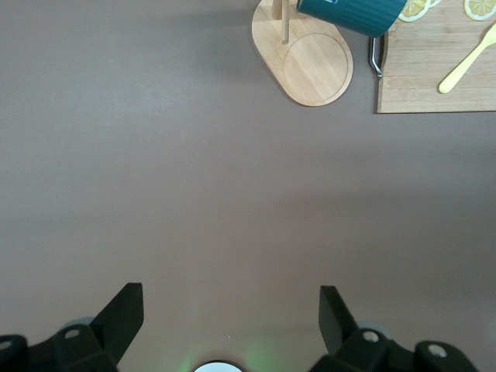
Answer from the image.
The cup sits 0.312 m from the gripper's fingertips.
